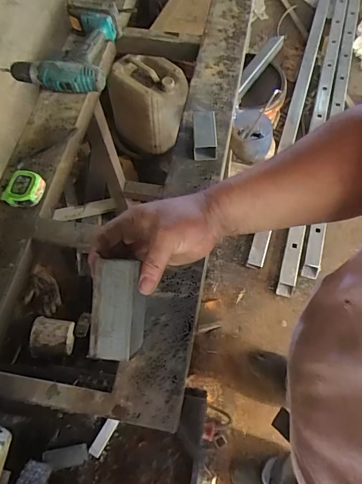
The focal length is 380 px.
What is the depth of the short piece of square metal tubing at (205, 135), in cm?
70.2
